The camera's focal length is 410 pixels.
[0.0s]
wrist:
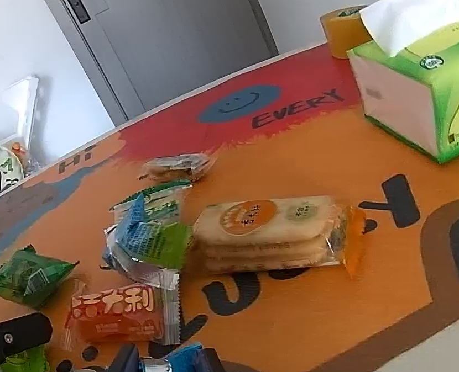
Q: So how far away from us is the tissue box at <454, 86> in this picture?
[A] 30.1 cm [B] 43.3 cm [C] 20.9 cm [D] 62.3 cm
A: [C]
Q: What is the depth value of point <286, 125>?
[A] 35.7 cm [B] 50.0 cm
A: [A]
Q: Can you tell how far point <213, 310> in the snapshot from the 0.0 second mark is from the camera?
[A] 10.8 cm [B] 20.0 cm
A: [B]
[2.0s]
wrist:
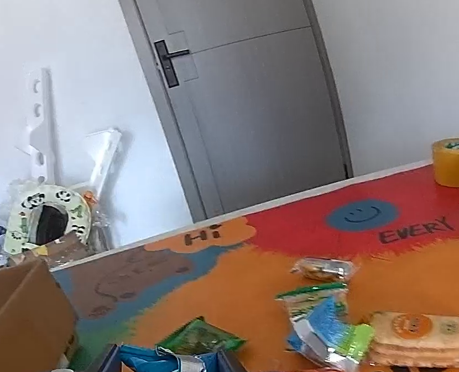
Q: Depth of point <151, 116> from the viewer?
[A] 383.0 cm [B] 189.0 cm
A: [B]
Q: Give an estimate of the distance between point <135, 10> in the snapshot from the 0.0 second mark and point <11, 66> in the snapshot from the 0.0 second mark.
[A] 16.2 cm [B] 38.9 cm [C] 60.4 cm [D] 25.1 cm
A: [C]
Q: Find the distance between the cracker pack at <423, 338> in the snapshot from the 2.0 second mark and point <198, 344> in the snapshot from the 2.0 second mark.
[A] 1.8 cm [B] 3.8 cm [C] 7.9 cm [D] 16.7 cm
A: [D]
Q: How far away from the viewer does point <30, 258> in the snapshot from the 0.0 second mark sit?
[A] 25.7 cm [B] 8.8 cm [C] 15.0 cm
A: [A]
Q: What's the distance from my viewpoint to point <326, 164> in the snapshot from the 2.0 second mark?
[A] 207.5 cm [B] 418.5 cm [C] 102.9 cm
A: [A]
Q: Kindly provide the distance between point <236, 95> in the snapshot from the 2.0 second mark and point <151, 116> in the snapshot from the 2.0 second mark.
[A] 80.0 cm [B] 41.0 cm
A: [B]
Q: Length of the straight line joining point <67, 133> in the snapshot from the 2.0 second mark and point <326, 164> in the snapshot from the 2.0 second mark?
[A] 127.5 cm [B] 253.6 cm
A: [A]
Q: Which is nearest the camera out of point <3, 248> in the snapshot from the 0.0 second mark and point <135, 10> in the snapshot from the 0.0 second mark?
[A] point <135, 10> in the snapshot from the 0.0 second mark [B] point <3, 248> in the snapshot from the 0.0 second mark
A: [B]
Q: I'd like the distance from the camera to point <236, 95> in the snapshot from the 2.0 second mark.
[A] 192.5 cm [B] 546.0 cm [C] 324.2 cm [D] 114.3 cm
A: [A]
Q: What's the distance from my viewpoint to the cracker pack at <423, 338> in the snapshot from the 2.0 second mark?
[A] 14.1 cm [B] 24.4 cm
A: [B]
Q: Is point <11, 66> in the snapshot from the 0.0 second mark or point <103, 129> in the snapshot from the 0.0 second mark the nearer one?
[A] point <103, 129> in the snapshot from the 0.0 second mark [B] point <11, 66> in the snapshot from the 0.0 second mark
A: [B]
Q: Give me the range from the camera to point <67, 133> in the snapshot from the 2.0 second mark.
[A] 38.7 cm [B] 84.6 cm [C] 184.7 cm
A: [C]
